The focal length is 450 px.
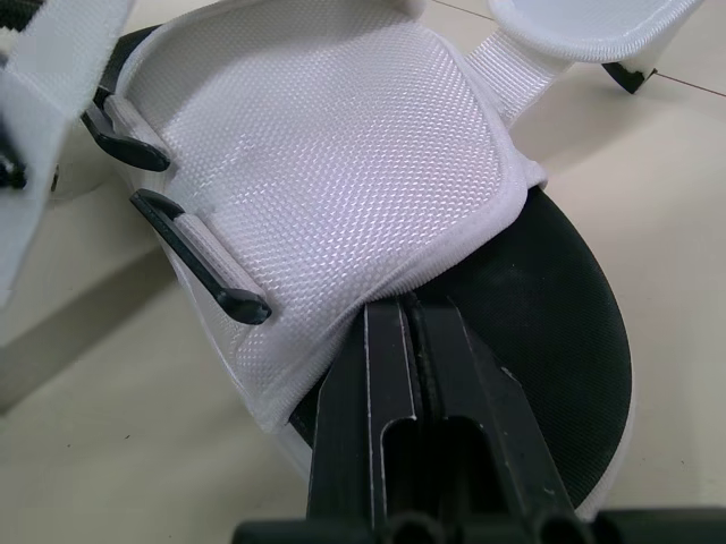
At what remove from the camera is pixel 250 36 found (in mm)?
113

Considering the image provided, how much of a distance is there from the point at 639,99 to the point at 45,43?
21.5 centimetres

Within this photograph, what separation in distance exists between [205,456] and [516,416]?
0.229 feet

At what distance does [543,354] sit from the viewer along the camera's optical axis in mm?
95

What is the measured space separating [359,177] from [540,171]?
0.063 metres

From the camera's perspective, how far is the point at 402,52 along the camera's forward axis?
12.0 cm

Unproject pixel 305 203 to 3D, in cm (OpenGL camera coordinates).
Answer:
(-1.2, 1.5, -9.4)

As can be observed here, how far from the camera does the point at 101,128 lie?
0.099 metres

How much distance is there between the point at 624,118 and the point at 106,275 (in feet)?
0.677

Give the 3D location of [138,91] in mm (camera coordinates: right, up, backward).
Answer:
(-56, 45, -109)

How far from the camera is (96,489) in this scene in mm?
96

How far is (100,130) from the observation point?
98mm

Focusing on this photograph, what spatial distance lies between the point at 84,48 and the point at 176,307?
0.214 ft

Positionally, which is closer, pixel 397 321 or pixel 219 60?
pixel 397 321

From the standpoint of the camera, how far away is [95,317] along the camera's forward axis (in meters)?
0.121

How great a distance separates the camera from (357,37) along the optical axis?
0.398 ft

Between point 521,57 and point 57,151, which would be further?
point 521,57

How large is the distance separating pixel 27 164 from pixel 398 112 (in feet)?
0.262

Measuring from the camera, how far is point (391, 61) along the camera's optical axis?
11.7 centimetres

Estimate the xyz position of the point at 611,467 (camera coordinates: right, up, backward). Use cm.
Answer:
(4.9, -3.8, -8.5)
